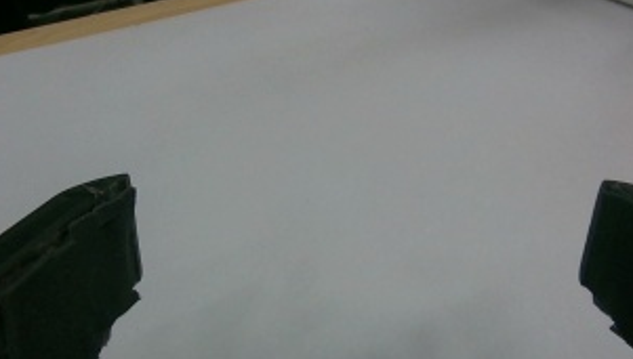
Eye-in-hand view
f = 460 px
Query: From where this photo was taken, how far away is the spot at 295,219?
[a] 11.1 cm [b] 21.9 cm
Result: [b]
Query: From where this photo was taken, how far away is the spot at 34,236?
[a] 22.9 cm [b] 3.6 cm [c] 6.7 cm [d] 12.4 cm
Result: [c]
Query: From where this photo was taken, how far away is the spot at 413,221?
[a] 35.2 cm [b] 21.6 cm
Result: [b]
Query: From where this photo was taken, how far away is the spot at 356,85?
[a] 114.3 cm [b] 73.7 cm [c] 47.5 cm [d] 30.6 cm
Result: [d]
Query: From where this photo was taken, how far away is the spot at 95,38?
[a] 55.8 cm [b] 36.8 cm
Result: [b]
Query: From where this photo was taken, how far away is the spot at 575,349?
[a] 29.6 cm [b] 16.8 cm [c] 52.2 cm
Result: [b]
